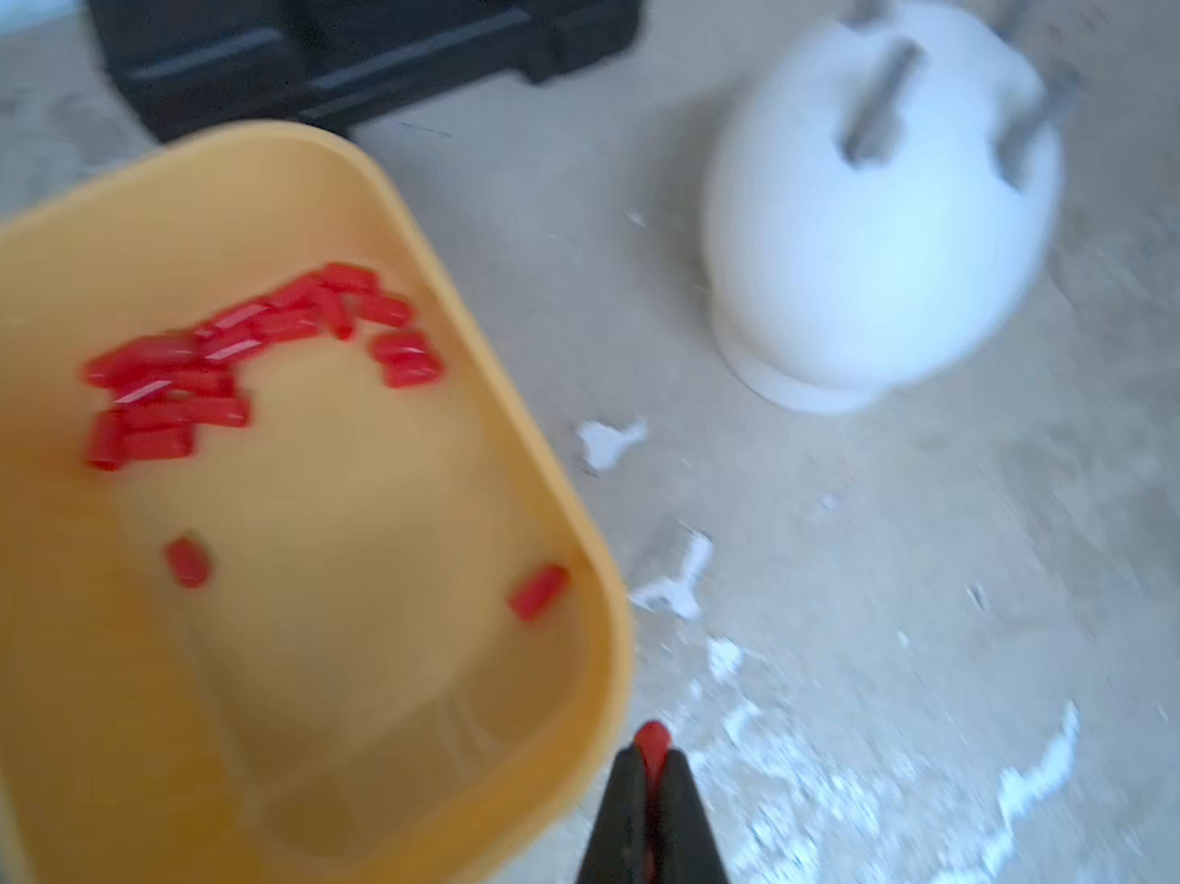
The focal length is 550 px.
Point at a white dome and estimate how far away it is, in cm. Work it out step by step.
Pixel: (877, 269)
Edge pixels: (751, 87), (993, 330)
Size in pixels = √((993 - 751)² + (330 - 87)²) = 343 px
True size ≈ 10.6 cm
Depth = focal length · true size / size in pixels = 550 · 10.6 / 343 = 17.0 cm
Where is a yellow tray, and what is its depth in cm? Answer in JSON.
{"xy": [7, 672], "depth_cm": 15.2}
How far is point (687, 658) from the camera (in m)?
0.218
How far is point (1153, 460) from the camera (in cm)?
25.2
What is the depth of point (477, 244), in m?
0.261
